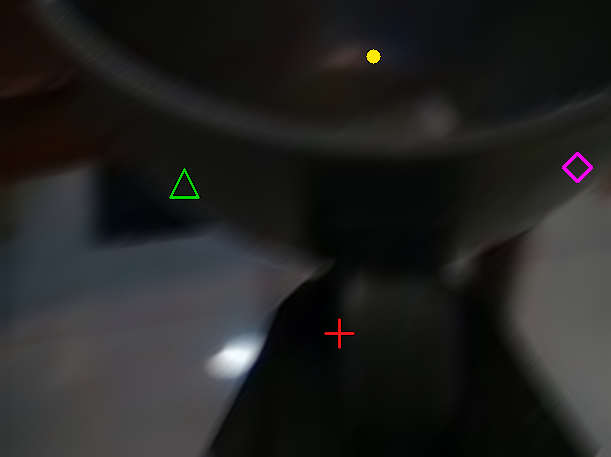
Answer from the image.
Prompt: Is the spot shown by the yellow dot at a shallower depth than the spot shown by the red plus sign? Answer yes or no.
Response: No.

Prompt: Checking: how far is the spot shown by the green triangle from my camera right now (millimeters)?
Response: 92 millimeters.

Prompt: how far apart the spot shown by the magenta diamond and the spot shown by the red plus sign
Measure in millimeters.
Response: 32 millimeters.

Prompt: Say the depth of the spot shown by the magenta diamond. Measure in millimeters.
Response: 89 millimeters.

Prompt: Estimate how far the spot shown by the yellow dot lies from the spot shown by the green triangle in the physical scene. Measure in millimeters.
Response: 80 millimeters.

